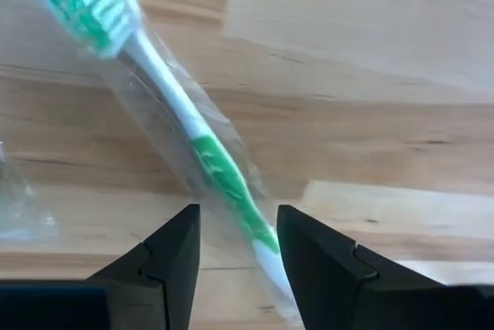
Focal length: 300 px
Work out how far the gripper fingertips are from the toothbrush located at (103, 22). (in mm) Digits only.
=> 76
